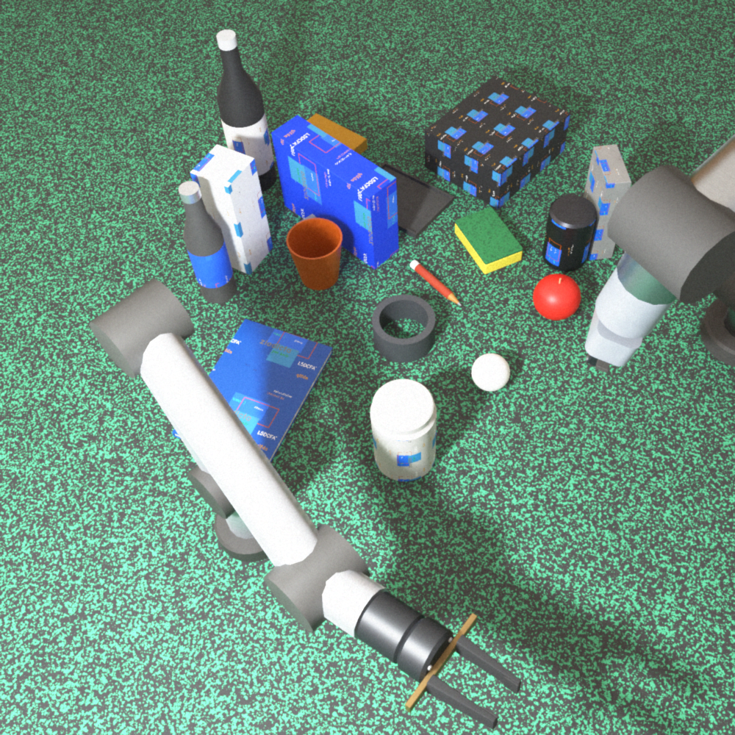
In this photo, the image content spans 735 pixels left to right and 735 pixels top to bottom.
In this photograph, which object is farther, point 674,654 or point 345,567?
point 674,654

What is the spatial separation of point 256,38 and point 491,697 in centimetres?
142.0

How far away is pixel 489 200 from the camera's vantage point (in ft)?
5.003

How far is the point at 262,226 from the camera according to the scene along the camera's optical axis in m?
1.439

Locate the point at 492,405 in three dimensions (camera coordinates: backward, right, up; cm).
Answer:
(-129.5, 18.8, -5.7)

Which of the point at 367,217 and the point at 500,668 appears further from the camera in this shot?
the point at 367,217

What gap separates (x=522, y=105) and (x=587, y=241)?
1.056 feet

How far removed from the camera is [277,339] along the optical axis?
54.07 inches

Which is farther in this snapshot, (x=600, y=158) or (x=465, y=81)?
(x=465, y=81)

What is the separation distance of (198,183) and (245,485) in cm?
63.2

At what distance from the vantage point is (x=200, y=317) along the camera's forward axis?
1.423 meters

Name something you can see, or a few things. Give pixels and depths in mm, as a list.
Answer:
- book [268, 380]: 1330 mm

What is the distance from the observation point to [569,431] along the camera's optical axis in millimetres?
1263

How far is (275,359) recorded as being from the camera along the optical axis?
4.434ft

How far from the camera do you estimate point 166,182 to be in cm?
161.1

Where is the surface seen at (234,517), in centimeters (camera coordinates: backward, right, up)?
(-110.4, -17.1, -19.2)

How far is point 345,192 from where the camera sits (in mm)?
1368

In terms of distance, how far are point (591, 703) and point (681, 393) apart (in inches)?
19.03
